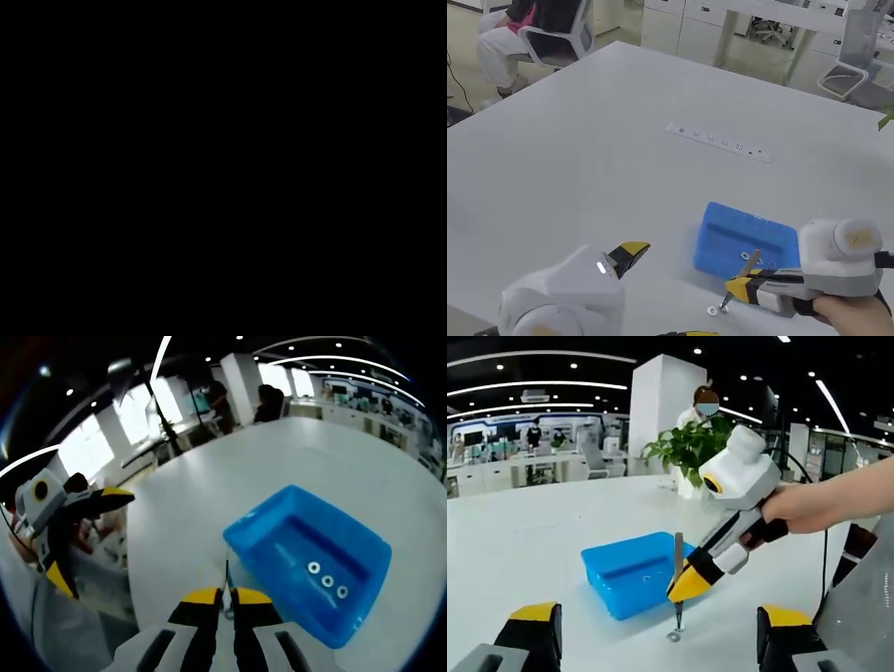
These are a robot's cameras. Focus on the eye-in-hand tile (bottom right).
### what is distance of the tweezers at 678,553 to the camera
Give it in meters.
It's about 0.237 meters away.

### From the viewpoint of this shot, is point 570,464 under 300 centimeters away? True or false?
True.

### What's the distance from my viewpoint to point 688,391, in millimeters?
Somewhere near 3096 millimeters.

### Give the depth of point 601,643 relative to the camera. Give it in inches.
8.0 inches, roughly.

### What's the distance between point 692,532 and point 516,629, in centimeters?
It's about 49.9 centimeters.

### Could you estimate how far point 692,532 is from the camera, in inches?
It's 21.4 inches away.

